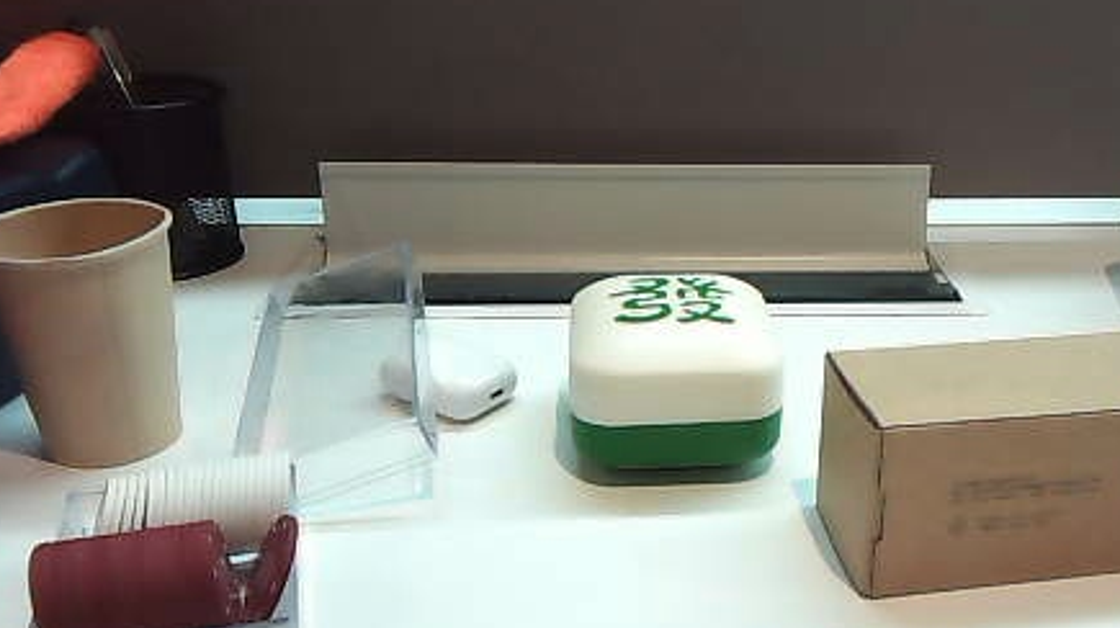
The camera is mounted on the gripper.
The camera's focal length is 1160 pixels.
The camera sees the long brown rectangular box at column 984, row 464 at a depth of 39.3 centimeters.
From one end to the other, the paper cup at column 73, row 271 is roughly 10.8 centimeters.
The paper cup at column 73, row 271 has a depth from the camera of 43.9 centimeters.
